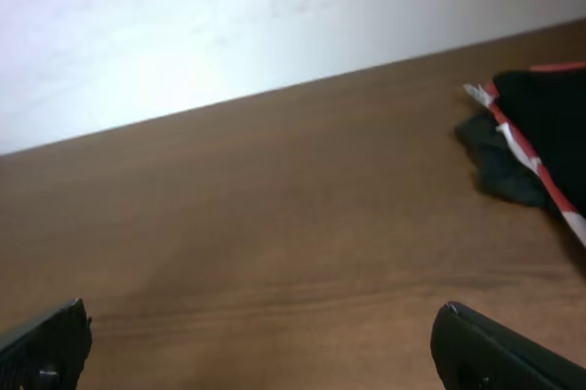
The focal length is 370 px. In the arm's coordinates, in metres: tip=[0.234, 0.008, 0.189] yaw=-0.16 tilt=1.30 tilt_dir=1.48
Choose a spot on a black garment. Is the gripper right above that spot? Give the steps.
Black garment: pixel (566, 106)
Spot straight below the gripper: below the image
Offset right in the image ≈ 0.275 m
Offset up in the image ≈ 0.283 m
Image right, in the arm's axes = (cos(yaw), sin(yaw)) = (cos(-0.16), sin(-0.16)) = (0.987, -0.159)
Image up, in the arm's axes = (-sin(yaw), cos(yaw)) = (0.159, 0.987)
Move = offset right * image right + offset up * image up = 0.275 * (0.987, -0.159) + 0.283 * (0.159, 0.987) = (0.316, 0.236) m
Goal = tip + move = (0.234, 0.008) + (0.316, 0.236) = (0.550, 0.244) m
Distance to move = sqrt(0.316^2 + 0.236^2) = 0.394 m
Lined up (within 0.02 m)? 0.394 >= 0.02, so no
